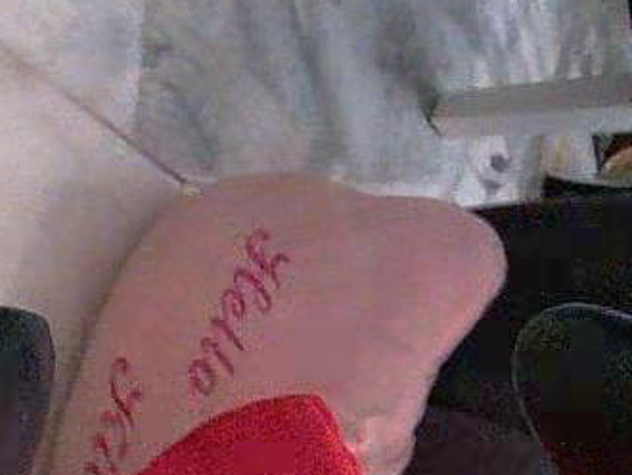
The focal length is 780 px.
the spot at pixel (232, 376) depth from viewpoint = 61 centimetres.
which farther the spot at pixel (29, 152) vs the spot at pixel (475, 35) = The spot at pixel (475, 35).
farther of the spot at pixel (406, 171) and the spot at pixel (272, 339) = The spot at pixel (406, 171).
